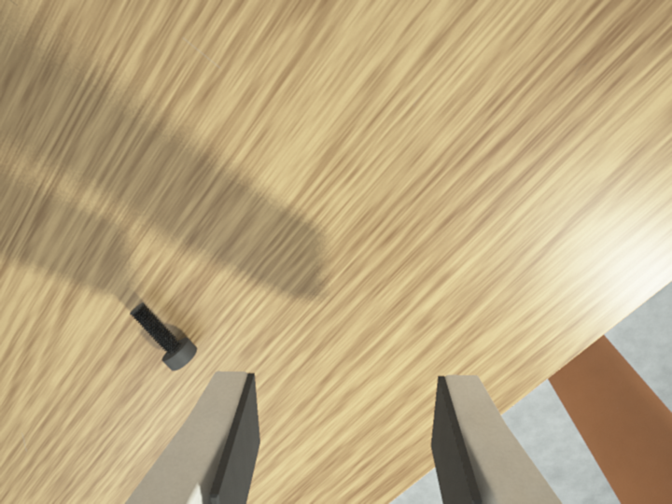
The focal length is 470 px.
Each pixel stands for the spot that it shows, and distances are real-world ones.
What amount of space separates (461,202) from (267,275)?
0.067 meters

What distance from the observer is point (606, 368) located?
1.711ft

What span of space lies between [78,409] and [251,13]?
15.9 cm

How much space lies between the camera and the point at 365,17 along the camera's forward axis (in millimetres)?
125

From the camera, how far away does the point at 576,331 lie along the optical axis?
163 millimetres

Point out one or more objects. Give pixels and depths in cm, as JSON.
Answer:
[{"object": "bolt", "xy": [165, 339], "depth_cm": 16.0}]

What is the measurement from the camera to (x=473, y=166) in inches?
5.52

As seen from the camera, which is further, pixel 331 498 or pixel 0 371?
pixel 331 498

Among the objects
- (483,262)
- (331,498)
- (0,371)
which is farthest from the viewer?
(331,498)

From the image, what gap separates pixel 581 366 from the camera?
54.0 cm

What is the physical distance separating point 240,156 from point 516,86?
8.2 centimetres

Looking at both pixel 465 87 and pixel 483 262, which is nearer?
pixel 465 87

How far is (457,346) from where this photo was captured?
0.167m

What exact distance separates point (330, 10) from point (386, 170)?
0.046 meters

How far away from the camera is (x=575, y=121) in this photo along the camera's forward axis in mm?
134

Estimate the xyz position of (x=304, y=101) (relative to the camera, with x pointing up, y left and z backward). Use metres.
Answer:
(0.043, 0.009, -0.134)

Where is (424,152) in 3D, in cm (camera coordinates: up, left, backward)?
(3.0, -2.6, -13.9)

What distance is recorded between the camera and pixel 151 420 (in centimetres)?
18.5
